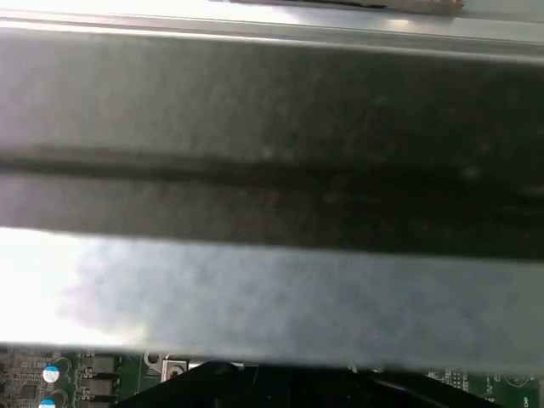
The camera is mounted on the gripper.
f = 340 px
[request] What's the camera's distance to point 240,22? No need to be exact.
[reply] 20 cm
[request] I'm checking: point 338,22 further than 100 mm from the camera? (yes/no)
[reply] Yes
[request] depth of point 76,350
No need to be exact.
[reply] 16 cm
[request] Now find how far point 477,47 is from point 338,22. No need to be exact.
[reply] 9 cm
